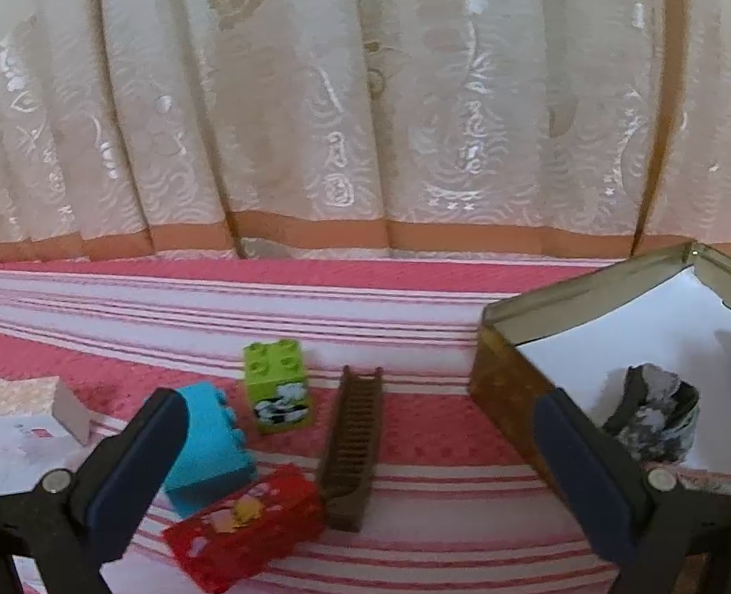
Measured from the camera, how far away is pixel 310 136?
33.0cm

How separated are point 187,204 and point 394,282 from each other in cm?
20.7

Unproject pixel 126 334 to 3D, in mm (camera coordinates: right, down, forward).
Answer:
(-186, 31, 285)

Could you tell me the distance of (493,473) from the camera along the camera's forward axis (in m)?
0.187

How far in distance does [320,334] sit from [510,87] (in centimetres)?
25.2

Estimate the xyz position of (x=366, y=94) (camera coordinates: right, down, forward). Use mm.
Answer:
(1, -167, 315)

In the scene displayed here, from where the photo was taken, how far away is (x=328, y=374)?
25.4 cm

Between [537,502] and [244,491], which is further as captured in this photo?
[537,502]

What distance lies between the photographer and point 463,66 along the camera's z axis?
0.297m

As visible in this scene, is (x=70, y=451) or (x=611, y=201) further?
(x=611, y=201)

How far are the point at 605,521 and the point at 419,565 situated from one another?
108mm

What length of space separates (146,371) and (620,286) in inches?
13.81

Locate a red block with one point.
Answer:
(246, 529)

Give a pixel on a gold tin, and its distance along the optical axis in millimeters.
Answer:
[514, 394], 193 millimeters

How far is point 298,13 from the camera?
0.267m

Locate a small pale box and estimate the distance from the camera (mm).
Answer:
(32,404), 161 mm

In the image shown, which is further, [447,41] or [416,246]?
[416,246]

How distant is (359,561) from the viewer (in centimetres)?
14.9

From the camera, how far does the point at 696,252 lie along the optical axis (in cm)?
30.5

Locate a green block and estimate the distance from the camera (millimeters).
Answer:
(277, 395), 200 millimeters

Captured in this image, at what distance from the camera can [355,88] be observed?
307 mm

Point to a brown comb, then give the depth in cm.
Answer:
(352, 448), 19.0 cm

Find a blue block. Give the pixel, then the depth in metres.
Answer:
[208, 448], 0.165 metres
